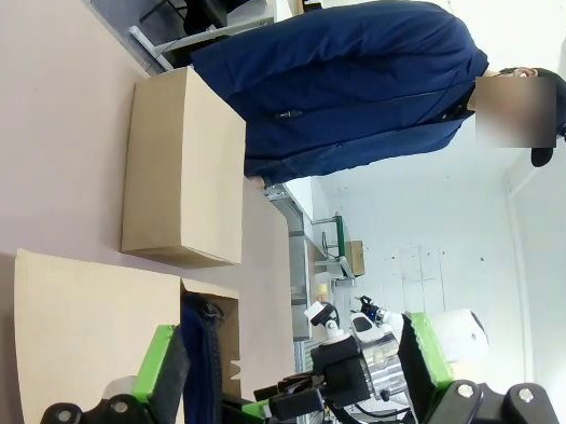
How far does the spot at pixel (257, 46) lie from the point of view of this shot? approx. 28.9 in
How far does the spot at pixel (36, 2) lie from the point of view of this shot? approx. 12.3 in
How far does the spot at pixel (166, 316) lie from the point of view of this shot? approx. 14.9 in
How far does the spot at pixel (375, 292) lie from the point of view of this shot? approx. 137.7 in
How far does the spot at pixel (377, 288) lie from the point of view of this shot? approx. 138.1 in
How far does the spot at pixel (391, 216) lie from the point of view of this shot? approx. 144.8 in
